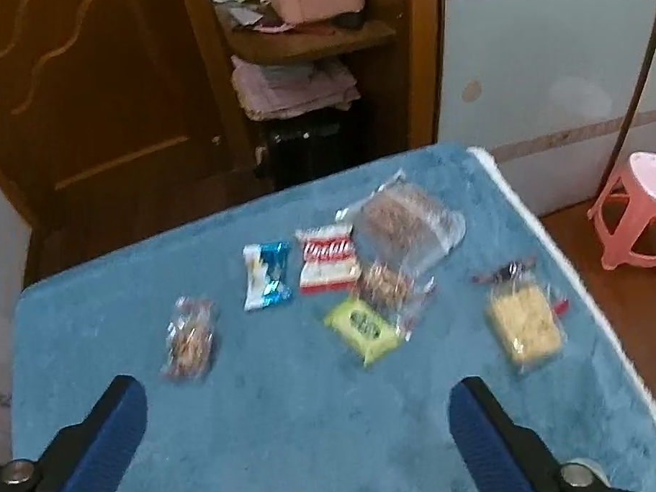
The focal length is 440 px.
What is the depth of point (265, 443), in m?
0.395
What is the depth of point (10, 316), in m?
1.257
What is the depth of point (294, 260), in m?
0.515
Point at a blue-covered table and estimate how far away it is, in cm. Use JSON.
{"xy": [266, 446], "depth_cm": 39.3}
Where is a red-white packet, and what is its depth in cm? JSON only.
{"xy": [328, 257], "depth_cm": 49.6}
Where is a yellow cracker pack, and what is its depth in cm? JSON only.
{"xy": [523, 328], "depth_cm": 38.6}
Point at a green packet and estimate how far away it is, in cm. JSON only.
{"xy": [361, 328], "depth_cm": 43.5}
